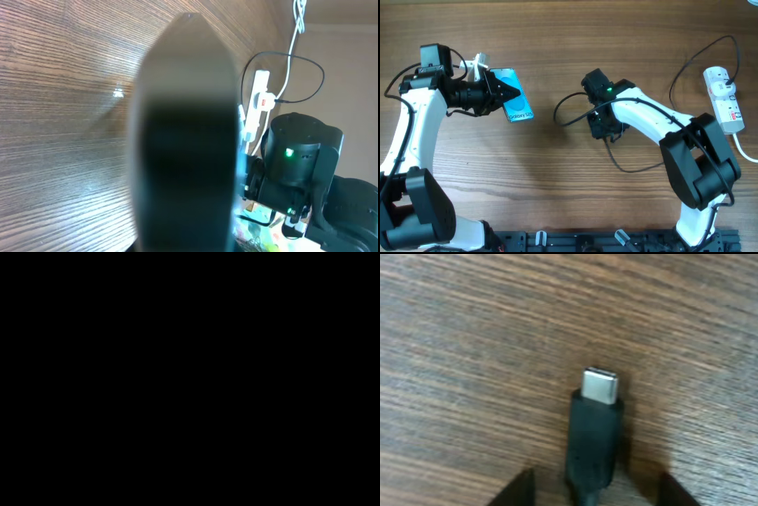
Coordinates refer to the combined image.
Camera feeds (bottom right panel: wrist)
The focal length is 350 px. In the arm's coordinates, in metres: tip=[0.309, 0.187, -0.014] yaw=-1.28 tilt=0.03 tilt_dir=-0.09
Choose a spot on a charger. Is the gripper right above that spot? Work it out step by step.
Charger: at (595, 442)
Going straight down, the gripper lands at: (594, 490)
Gap right in the picture ≈ 0.000 m
Gap up in the picture ≈ 0.019 m
Picture right, in the arm's axes = (cos(yaw), sin(yaw)) = (cos(-1.28), sin(-1.28)) = (0.287, -0.958)
Picture up, in the arm's axes = (-sin(yaw), cos(yaw)) = (0.958, 0.287)
Move = gap right × picture right + gap up × picture up = 0.000 × (0.287, -0.958) + 0.019 × (0.958, 0.287) = (0.018, 0.005) m
Goal = tip + move = (0.309, 0.187) + (0.018, 0.005) = (0.327, 0.192) m
Distance to move = √(0.018² + 0.005²) = 0.019 m
Lined up (within 0.02 m)? 0.019 < 0.02, so yes
